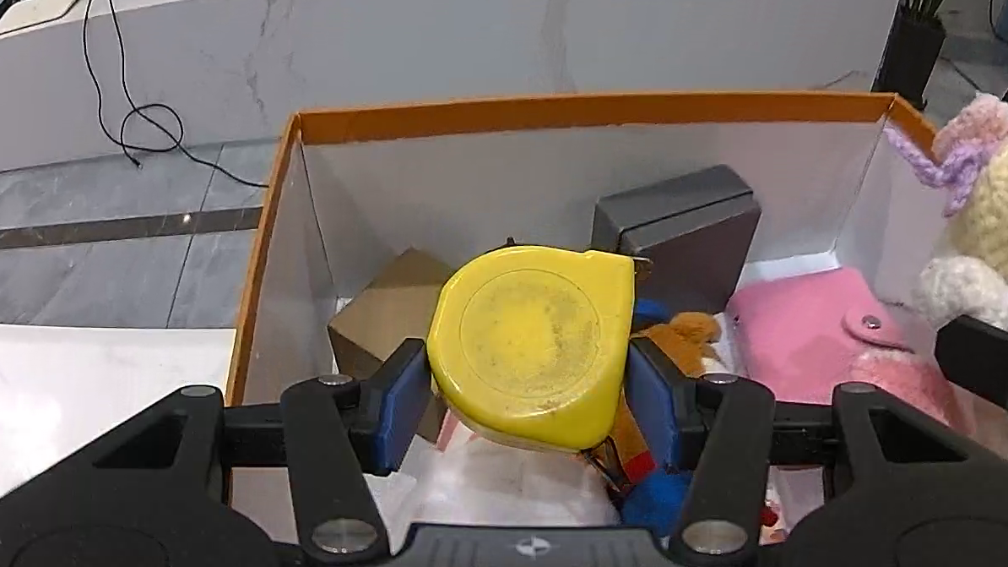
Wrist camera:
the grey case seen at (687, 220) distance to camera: 26.5 centimetres.
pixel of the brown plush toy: (687, 334)
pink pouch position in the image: (819, 330)
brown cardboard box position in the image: (387, 312)
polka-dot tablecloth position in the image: No polka-dot tablecloth in view.
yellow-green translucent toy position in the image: No yellow-green translucent toy in view.
